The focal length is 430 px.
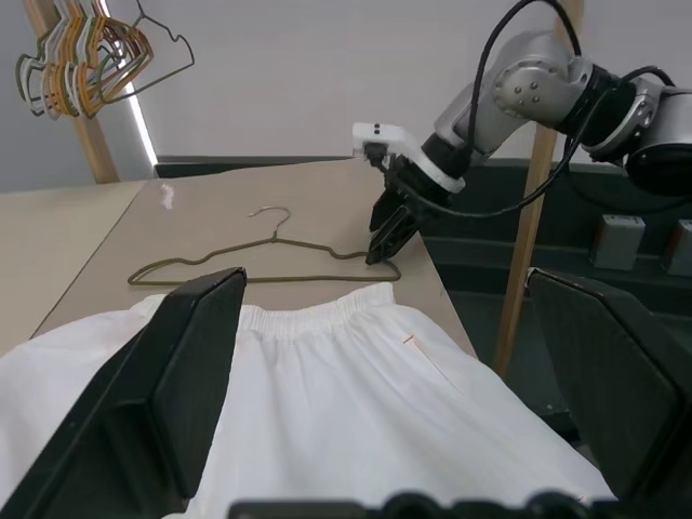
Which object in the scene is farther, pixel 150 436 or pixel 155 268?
pixel 155 268

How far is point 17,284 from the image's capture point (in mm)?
452

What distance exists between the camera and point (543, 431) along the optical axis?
0.810 feet

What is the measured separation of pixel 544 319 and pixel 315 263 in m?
0.36

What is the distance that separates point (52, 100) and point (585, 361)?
0.66 metres

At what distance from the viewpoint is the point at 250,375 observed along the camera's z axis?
11.93 inches

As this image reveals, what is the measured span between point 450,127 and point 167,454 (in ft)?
1.23

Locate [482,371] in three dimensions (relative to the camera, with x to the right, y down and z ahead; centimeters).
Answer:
(9.8, 7.7, 29.1)

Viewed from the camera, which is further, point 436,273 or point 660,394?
point 436,273

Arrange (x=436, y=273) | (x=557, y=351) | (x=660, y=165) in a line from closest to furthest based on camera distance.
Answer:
(x=557, y=351)
(x=660, y=165)
(x=436, y=273)

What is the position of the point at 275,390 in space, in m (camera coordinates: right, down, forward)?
(-0.047, 0.092, 0.297)

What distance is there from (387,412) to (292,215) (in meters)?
0.32

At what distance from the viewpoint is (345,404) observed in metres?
0.29

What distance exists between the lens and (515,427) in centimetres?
25.3

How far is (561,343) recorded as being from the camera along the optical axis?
3.60 inches

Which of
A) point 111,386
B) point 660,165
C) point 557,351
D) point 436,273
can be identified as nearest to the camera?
point 111,386

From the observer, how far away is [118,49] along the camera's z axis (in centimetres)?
66.5

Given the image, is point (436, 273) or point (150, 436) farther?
point (436, 273)

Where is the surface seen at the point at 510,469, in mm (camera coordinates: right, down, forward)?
(96, 119, 235)

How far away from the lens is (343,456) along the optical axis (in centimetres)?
25.6

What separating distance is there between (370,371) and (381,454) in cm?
6.3

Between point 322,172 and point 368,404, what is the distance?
0.44 meters

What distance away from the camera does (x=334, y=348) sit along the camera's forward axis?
330mm
